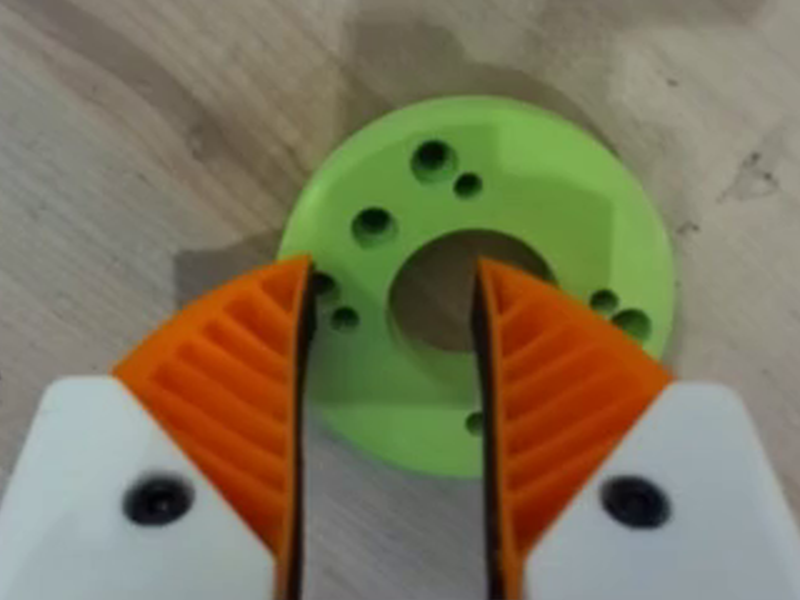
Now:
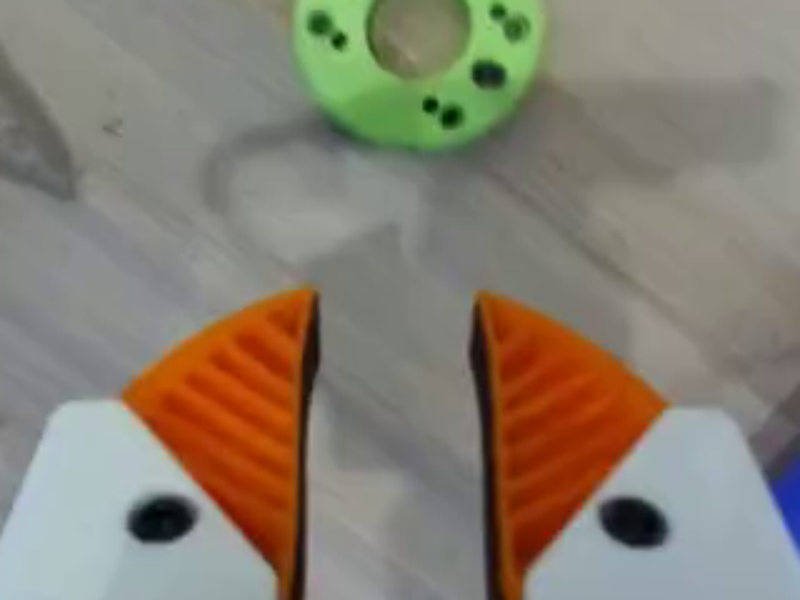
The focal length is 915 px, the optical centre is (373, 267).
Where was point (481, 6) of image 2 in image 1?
[578, 284]
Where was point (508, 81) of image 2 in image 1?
hidden
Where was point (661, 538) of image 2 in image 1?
on the gripper
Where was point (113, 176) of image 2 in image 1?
out of view
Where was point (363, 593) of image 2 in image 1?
out of view
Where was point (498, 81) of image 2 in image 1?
hidden
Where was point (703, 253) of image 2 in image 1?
out of view
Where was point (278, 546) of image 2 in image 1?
on the gripper
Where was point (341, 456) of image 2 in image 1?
out of view
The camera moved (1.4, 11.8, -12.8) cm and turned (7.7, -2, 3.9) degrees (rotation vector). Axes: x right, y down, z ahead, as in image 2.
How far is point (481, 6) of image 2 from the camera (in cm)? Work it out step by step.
In image 1: (578, 284)
Lens distortion: small
Corrected for the turn = (578, 284) rotated by (-7.7, 2, -3.9) degrees = (619, 393)
Disparity in y = 393 - 6 = 387 px
Pixels from centre = 393 - 267 = 126 px
Depth = (focal length * move down - pixels from centre * move ahead) / disparity = (915 * 11.8 - 126 * (-12.8)) / 387 = (10797 - (-1612.8)) / 387 = 12409.8 / 387 = 32.1 cm
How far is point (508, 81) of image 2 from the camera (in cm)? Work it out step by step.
In image 1: hidden, so can't triangulate
Depth by eye: about 32.6 cm
